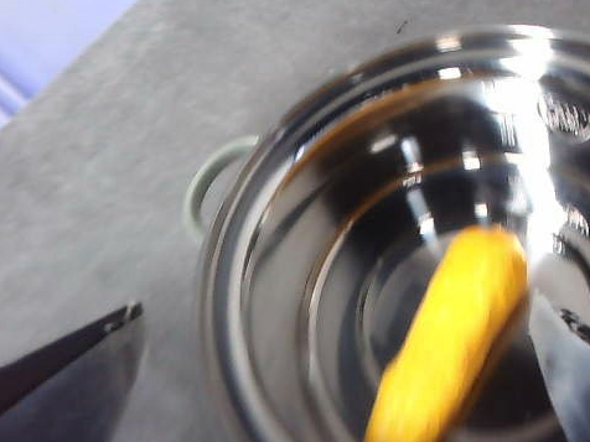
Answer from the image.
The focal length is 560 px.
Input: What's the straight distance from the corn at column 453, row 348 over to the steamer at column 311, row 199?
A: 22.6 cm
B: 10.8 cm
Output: B
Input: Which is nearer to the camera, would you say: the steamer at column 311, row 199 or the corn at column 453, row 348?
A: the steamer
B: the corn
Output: B
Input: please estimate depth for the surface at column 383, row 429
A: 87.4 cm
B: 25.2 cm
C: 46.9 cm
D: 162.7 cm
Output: B
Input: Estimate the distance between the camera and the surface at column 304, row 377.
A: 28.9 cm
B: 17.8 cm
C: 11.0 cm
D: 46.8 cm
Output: A
